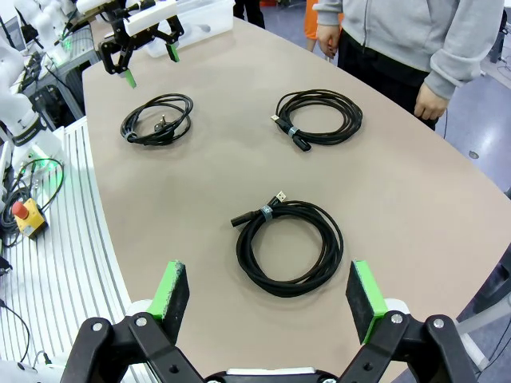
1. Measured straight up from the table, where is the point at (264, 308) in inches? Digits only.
0.0
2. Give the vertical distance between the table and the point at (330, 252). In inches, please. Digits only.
0.6
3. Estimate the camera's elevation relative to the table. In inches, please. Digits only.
13.7
